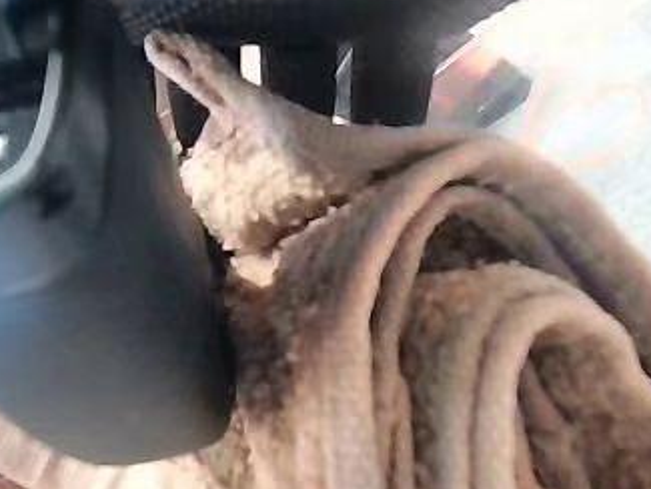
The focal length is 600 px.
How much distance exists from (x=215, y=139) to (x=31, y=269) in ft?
0.128

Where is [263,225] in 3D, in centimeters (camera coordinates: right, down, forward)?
(-0.8, -0.3, 7.9)

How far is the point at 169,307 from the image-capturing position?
0.207ft

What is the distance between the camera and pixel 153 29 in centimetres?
6.8

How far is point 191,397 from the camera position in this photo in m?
0.070

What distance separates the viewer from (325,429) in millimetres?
69

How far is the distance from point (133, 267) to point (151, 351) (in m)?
0.011

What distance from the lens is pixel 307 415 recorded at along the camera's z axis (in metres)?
0.070

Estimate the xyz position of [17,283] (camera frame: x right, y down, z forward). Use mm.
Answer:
(-27, 3, 49)

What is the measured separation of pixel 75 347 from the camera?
57mm

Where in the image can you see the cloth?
(481,413)

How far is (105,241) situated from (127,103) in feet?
0.043

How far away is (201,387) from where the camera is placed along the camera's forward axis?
0.232 feet

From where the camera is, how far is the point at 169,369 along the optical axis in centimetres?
6.6
